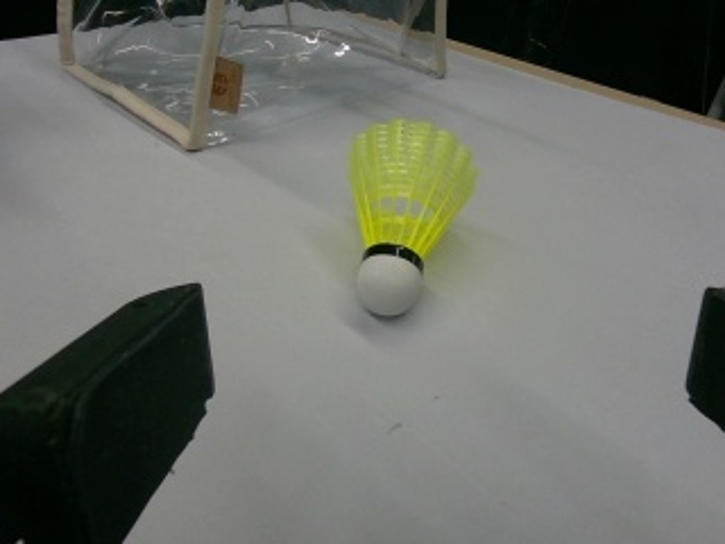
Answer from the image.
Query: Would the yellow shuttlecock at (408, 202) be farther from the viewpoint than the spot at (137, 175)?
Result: No
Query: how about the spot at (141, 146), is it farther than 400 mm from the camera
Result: No
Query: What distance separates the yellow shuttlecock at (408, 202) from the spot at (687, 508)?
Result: 146 mm
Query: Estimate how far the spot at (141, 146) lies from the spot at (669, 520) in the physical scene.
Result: 338 mm
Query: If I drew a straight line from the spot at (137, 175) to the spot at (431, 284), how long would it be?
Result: 188 mm
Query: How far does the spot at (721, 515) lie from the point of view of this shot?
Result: 142 mm
